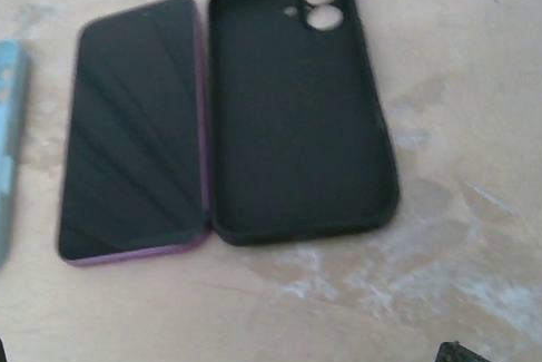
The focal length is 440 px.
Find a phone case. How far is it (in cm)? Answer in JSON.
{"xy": [303, 169], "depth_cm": 18.1}
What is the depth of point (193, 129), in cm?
19.9
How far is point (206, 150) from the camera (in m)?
0.194
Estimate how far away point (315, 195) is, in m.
0.173
